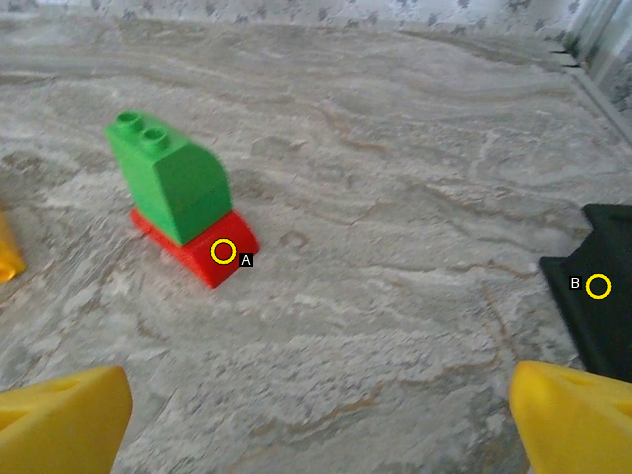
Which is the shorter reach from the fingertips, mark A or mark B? Mark A.
